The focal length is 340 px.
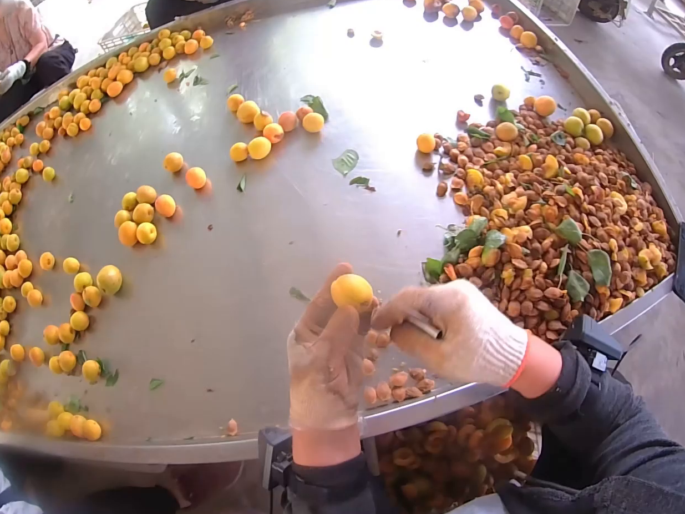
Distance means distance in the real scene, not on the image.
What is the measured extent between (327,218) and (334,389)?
325mm

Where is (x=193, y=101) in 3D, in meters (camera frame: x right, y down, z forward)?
(-0.339, -0.348, 0.663)

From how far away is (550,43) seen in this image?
658mm

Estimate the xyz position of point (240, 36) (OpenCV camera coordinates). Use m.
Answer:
(-0.278, -0.594, 0.755)

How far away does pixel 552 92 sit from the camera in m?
0.63

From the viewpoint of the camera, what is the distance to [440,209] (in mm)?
529

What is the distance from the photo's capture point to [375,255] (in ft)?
1.67

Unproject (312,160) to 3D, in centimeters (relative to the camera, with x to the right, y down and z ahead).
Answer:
(-5.3, -17.0, 58.3)

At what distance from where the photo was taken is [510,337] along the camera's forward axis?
0.813 ft

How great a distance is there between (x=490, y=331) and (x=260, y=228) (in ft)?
1.34

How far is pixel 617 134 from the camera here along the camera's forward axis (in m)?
0.58

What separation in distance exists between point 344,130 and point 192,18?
2.177ft

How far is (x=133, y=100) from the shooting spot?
69.3 centimetres

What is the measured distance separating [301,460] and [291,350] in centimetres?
11.0

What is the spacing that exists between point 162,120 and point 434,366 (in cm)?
73.4

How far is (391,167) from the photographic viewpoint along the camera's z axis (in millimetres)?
559

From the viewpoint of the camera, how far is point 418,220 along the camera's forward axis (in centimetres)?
52.3

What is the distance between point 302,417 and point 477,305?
0.573 feet
